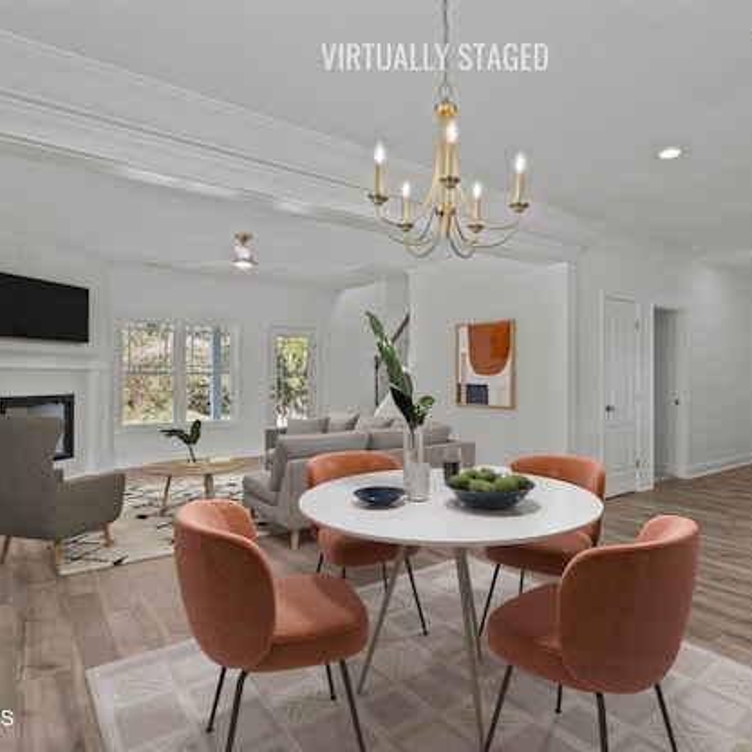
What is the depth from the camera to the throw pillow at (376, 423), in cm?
586.3
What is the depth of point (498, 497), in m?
1.782
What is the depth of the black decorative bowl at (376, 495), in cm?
192.9
